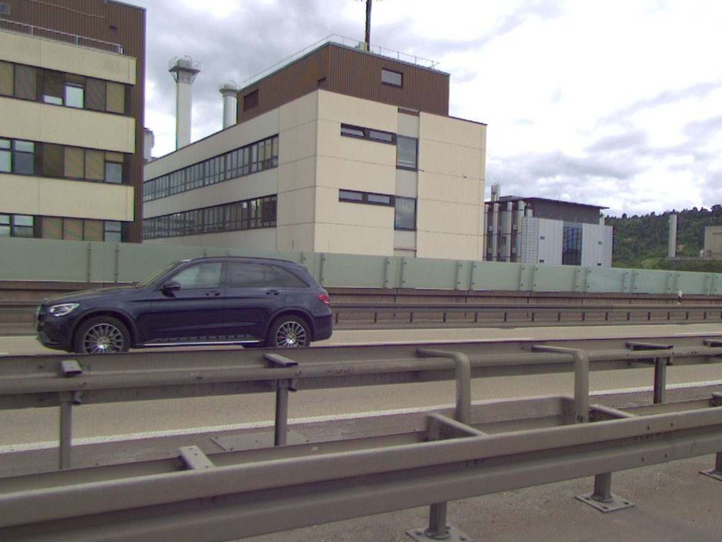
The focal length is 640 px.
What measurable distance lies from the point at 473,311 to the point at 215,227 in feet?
120

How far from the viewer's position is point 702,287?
3030 cm

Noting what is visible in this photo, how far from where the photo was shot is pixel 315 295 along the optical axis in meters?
10.9

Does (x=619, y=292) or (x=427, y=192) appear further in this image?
(x=427, y=192)

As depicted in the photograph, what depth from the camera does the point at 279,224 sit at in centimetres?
4456

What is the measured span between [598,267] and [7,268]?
21.1 meters

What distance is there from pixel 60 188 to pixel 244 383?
39883mm

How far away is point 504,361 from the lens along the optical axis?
5811 mm

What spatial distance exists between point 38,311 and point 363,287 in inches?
379

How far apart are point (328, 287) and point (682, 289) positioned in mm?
23896

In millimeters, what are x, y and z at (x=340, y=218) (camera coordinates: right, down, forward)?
(-1286, -3285, 42079)

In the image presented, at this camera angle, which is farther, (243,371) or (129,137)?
(129,137)

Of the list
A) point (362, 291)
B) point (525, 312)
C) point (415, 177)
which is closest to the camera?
point (362, 291)

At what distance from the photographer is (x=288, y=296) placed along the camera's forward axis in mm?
10812

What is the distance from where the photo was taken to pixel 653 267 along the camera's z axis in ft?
93.4

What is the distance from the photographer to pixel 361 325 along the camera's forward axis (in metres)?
11.4

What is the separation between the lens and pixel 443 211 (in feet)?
154

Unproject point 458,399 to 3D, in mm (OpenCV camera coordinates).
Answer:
(1009, 1274, 6580)

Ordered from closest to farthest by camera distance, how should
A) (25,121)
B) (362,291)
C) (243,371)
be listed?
(243,371) → (362,291) → (25,121)

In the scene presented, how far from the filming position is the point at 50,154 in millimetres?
39947

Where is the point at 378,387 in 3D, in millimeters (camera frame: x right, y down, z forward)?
(201, 1272, 7268)

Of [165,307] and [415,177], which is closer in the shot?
[165,307]

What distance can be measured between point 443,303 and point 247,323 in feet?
37.2
